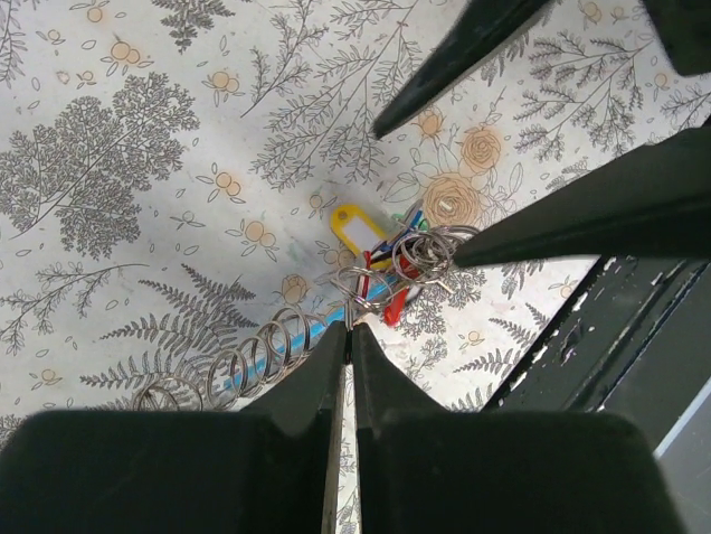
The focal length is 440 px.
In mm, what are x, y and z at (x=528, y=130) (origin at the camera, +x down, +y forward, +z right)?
(-91, 290, 115)

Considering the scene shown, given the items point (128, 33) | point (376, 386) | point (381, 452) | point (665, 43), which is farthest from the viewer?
point (128, 33)

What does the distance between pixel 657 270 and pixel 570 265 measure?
0.220ft

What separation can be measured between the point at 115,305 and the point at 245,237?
90 mm

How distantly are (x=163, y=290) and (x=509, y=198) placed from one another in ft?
0.760

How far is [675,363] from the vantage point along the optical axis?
1.014 feet

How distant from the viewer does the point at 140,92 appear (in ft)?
0.859

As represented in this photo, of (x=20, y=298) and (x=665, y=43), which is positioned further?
(x=20, y=298)

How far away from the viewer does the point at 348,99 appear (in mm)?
275

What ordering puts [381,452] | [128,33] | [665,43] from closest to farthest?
[381,452] < [665,43] < [128,33]

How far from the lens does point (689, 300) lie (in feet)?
1.007

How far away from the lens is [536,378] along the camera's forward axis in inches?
11.88

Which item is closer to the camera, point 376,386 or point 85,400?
point 376,386

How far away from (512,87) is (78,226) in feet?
0.947

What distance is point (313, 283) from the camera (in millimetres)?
281

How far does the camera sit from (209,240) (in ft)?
0.892

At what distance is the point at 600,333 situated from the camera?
1.000 feet

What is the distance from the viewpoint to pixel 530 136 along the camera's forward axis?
290 millimetres

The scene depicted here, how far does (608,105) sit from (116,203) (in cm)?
32.8

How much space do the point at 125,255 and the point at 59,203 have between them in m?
0.049

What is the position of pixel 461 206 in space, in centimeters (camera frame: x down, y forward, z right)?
(-4.0, 28.8, 7.0)

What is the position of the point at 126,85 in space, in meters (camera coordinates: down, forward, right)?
(-0.109, 0.261, -0.137)

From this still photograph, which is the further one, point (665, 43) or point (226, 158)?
point (226, 158)
